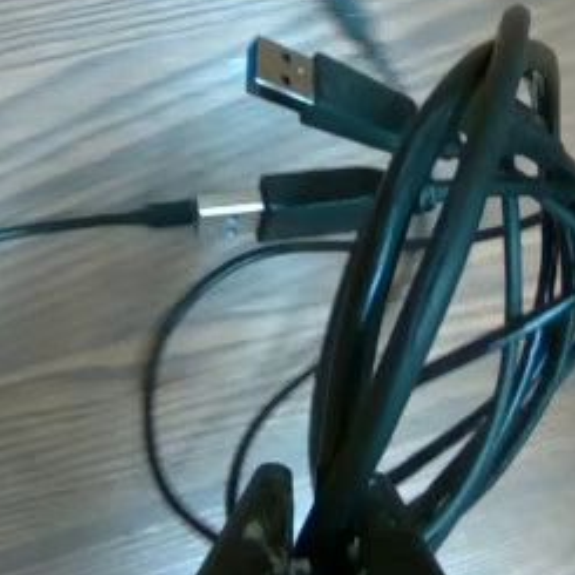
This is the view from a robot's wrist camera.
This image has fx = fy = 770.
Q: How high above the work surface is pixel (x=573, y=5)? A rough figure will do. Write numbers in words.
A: Zero inches.
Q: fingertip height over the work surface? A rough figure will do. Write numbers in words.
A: Ten inches.
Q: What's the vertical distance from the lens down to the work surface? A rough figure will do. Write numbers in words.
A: Thirteen inches.
